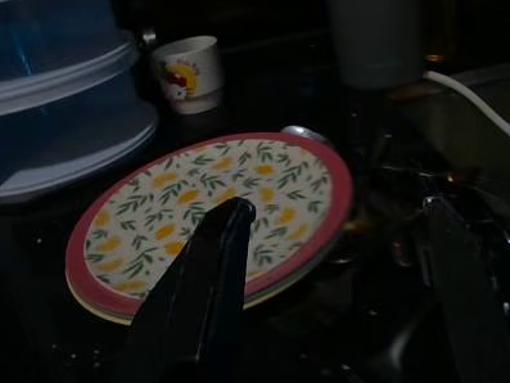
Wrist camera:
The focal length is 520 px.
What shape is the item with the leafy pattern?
It is round and flat, like a plate.
Not the length, the width: how wide is the object seen at x=193, y=72? [millimeters]
78mm
What's the camera's distance to the object seen at x=193, y=72? [millimeters]
632mm
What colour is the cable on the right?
The cable is white or off-white.
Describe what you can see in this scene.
A dimly lit dark surface holds a patterned plate, with a small decorated cup behind it and blue containers with pale rims at the left. The dark fingers of a gripper reach in from the bottom, and a pale cable runs along the right side.
